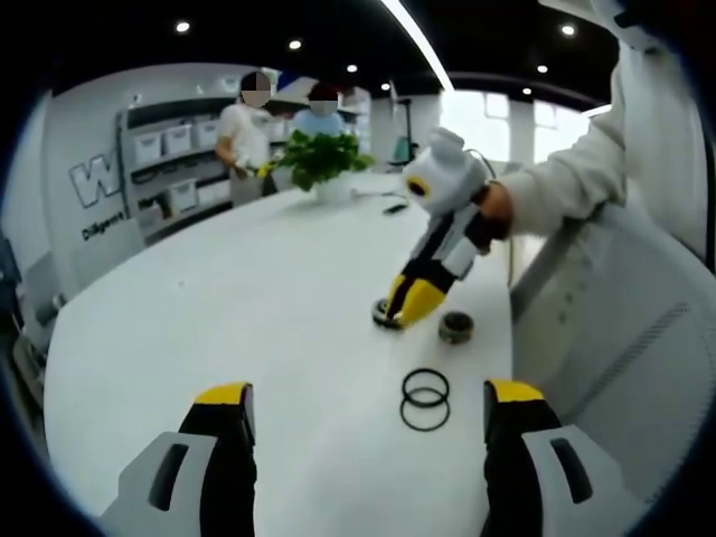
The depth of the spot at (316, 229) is 63 cm.
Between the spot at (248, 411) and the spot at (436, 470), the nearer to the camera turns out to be the spot at (248, 411).
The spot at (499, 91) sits 337 cm from the camera.
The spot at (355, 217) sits 71 cm from the camera.
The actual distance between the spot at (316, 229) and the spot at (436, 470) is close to 60 cm.
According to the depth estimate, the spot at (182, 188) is 165 cm from the camera.
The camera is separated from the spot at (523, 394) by 8 cm.
